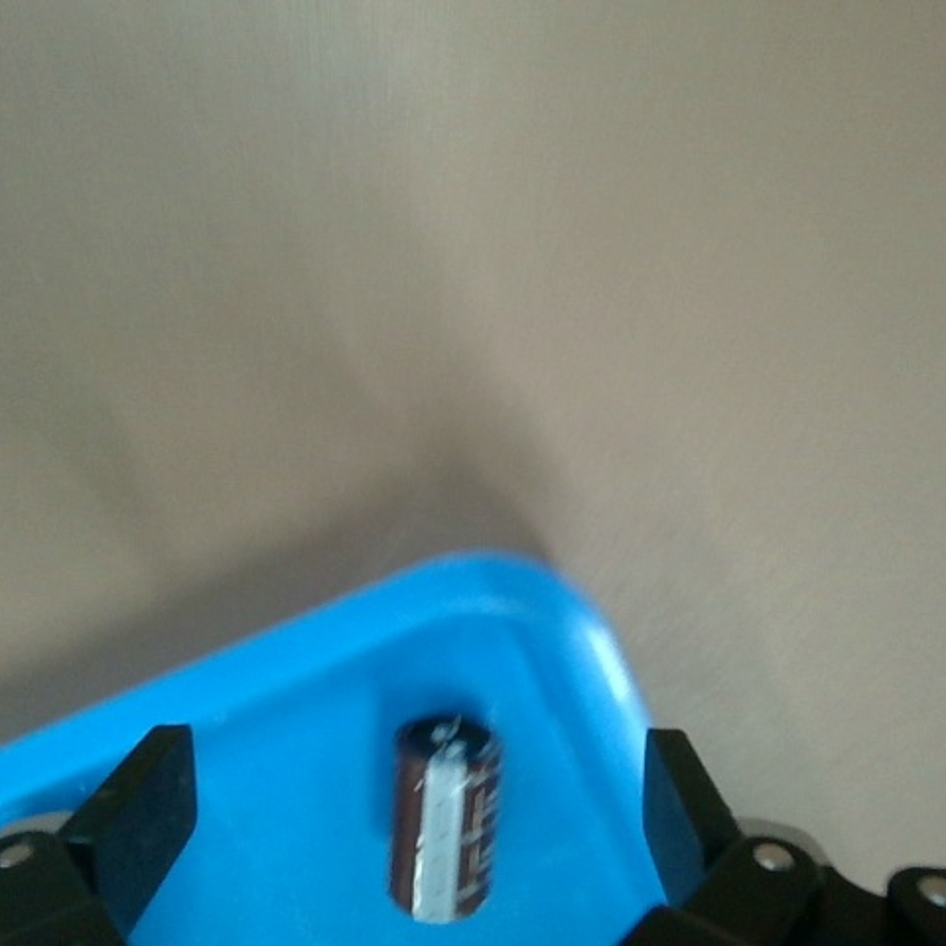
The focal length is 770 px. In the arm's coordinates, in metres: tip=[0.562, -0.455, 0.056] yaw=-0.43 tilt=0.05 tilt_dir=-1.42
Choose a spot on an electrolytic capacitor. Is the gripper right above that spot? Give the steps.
Electrolytic capacitor: pixel (446, 753)
Spot straight below the gripper: (426, 673)
Error right in the image ≈ 0.006 m
Error up in the image ≈ -0.018 m
Image right, in the arm's axes = (cos(yaw), sin(yaw)) = (cos(-0.43), sin(-0.43)) = (0.909, -0.417)
Image up, in the arm's axes = (-sin(yaw), cos(yaw)) = (0.417, 0.909)
Move = error right · image right + error up · image up = 0.006 · (0.909, -0.417) + (-0.018) · (0.417, 0.909) = (-0.002, -0.019) m
Goal = tip + move = (0.562, -0.455) + (-0.002, -0.019) = (0.560, -0.474) m
Length of the move = √((-0.002)² + (-0.019)²) = 0.019 m
Lined up (within 0.02 m)? 0.019 < 0.02, so yes
